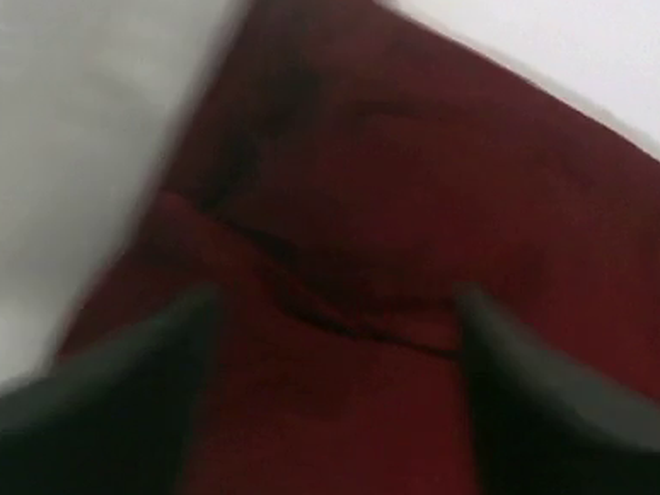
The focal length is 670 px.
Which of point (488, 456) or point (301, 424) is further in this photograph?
point (301, 424)

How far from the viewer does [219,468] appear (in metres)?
0.221

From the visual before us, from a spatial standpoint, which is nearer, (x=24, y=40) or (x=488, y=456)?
(x=488, y=456)

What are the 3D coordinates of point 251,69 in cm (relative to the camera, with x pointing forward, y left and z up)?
(18.7, 2.2, 5.0)

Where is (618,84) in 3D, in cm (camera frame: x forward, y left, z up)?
(24.3, -10.8, 6.1)

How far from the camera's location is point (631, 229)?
0.260m

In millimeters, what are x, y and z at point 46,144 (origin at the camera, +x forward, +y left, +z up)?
(173, 72, 26)

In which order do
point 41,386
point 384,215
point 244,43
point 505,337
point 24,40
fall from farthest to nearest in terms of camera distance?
point 384,215 → point 244,43 → point 24,40 → point 505,337 → point 41,386

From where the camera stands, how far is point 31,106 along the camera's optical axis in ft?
0.553

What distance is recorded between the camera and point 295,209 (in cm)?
20.3

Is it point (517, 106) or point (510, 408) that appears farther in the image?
point (517, 106)

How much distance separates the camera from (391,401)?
0.239 m

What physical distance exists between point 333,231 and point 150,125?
63 mm

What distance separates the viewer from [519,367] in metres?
0.096

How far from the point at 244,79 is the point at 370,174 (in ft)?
0.160

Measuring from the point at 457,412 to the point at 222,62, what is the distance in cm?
15.4

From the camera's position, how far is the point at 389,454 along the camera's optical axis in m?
0.246

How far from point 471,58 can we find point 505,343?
13.1 cm

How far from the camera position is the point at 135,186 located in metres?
0.185

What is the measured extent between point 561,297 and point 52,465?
21.3 cm

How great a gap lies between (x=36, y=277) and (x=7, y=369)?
0.027m

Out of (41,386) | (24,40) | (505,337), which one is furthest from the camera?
(24,40)

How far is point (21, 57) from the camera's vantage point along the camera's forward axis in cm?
16.4
